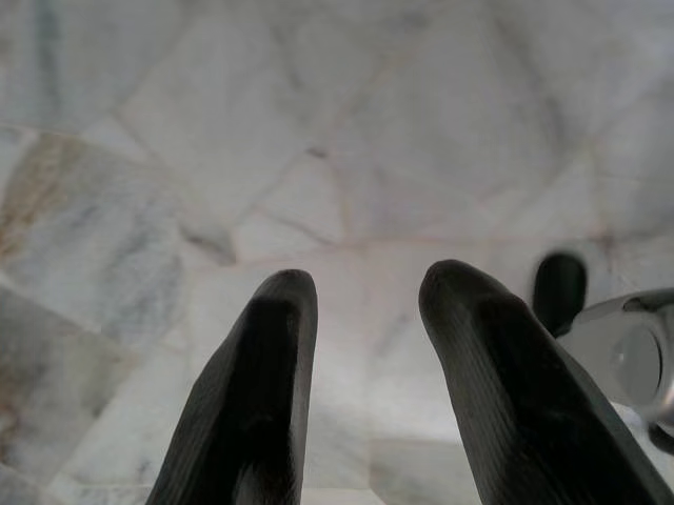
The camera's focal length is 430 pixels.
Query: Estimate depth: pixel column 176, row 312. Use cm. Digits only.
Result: 77.4
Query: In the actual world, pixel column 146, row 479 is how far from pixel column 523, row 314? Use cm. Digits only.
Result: 93.9
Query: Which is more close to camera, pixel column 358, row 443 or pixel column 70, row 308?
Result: pixel column 358, row 443
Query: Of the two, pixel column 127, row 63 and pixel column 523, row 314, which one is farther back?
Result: pixel column 127, row 63
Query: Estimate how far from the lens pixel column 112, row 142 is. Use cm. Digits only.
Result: 84.3
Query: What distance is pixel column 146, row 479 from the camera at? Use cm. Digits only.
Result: 81.2
